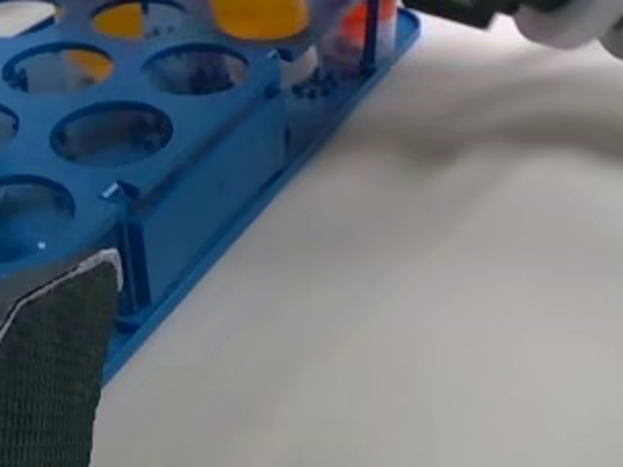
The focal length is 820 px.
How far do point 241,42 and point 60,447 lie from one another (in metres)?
0.163

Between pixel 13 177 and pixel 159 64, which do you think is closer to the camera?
pixel 13 177

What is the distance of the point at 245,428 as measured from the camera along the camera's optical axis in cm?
18.4

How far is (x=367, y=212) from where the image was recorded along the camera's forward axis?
242 millimetres

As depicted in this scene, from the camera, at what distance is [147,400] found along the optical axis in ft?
0.621

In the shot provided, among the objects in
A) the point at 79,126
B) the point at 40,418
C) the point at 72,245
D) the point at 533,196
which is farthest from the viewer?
the point at 533,196

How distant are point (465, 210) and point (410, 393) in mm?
73

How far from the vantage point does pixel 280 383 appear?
194mm

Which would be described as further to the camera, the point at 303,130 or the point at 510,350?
the point at 303,130

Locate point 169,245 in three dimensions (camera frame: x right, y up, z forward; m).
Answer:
(-0.035, -0.003, 0.201)

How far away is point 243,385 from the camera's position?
19.3 centimetres

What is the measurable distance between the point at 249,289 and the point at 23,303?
0.461 ft

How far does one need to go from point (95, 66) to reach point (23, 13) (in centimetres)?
5.0

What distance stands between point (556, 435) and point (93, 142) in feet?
0.422

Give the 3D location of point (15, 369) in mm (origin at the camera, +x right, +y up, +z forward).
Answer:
(-27, -12, 74)

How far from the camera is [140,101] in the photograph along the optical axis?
0.664ft

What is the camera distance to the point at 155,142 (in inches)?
7.84

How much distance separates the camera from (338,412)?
0.615 feet

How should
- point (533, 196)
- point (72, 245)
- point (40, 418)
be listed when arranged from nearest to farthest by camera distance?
point (40, 418) → point (72, 245) → point (533, 196)

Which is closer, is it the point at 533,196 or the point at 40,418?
the point at 40,418

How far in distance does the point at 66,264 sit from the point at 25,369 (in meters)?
0.017

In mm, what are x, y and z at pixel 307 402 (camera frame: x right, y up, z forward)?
(-1, -39, 190)

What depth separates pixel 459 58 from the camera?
313 mm
